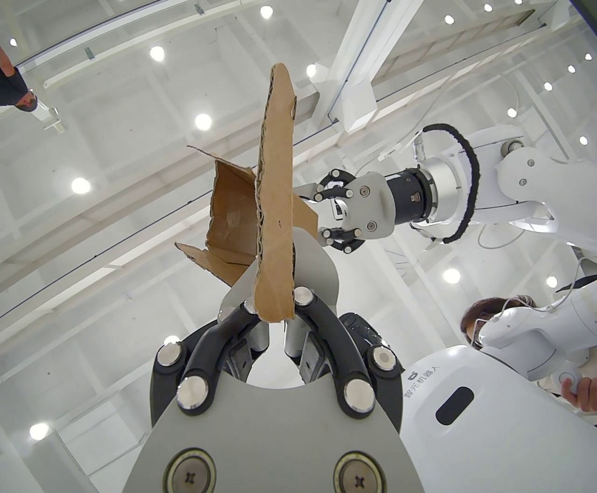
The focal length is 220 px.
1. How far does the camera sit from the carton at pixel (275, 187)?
Roughly 85 millimetres
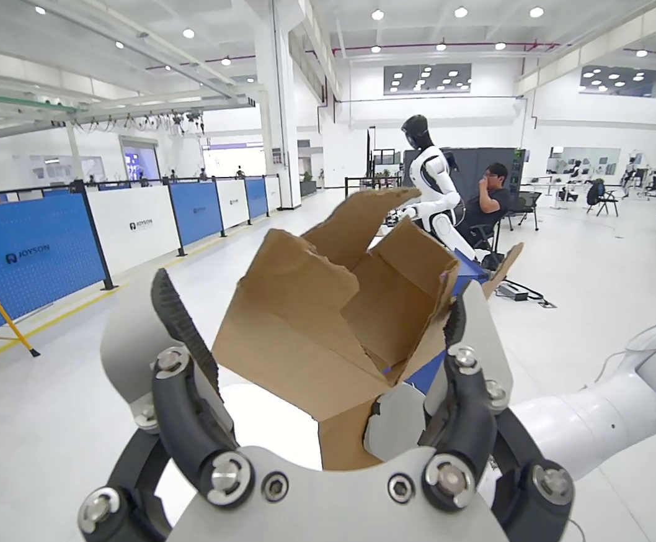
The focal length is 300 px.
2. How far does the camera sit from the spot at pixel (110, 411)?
Roughly 1531 millimetres
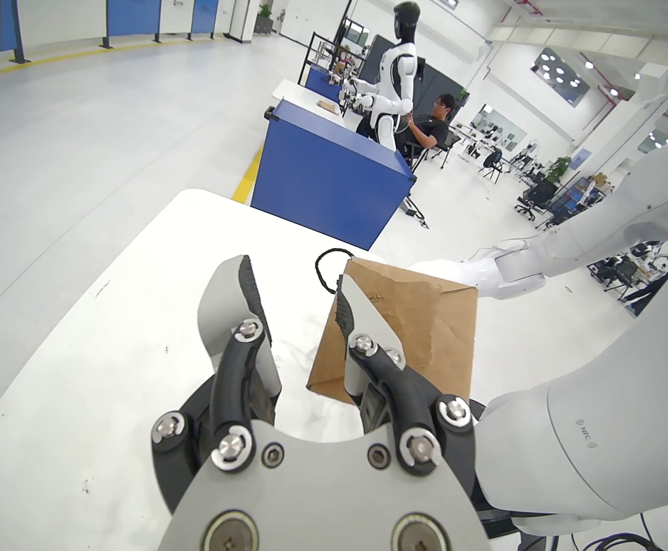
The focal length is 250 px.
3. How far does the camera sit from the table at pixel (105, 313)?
Roughly 359 millimetres
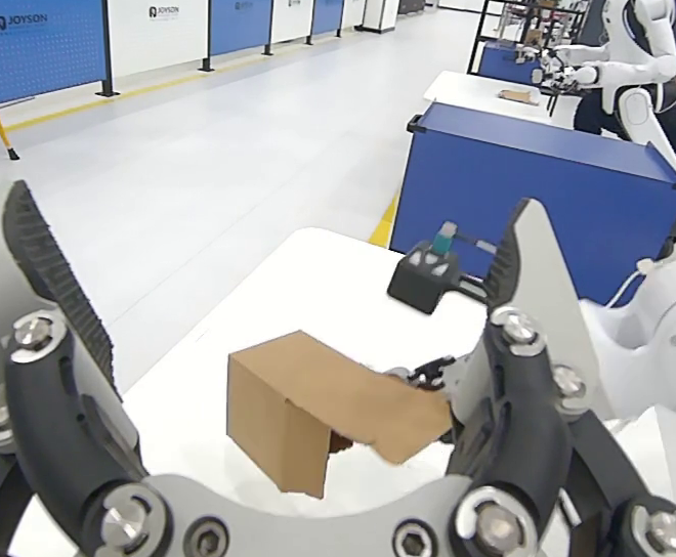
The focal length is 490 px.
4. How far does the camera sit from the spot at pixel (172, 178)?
Roughly 2542 millimetres
